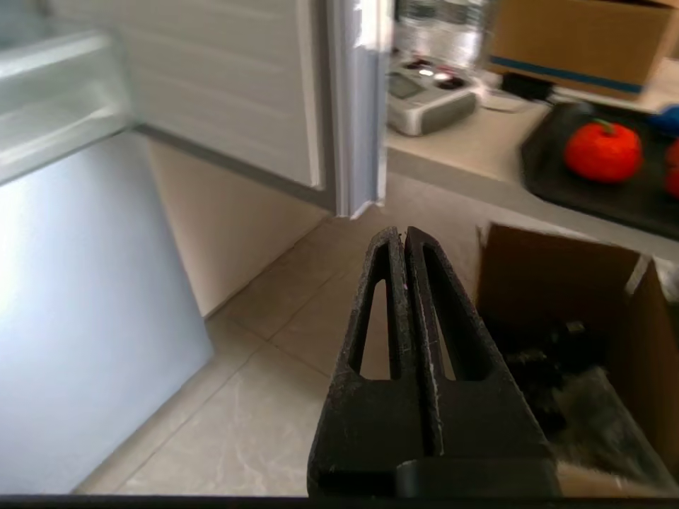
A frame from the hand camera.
Prompt: What's the camera-distance offset of the spot at pixel column 225, row 319 beyond the open cardboard box seen at column 588, row 332 in millimetres?
Response: 237 millimetres

Prompt: Which is further off, the spot at pixel column 639, row 381 or the spot at pixel column 150, row 129?
Response: the spot at pixel column 639, row 381

Prompt: For this image, determine the depth of the spot at pixel column 119, row 307. Answer in millimetres.
Response: 1035 millimetres

Prompt: Would the spot at pixel column 518, row 323 be farther from the viewpoint than the spot at pixel column 348, row 58? Reply YES or NO.
Response: YES

Prompt: So how far away from us is the spot at pixel column 610, row 359 in this picture in millimetres?
Response: 1214 millimetres

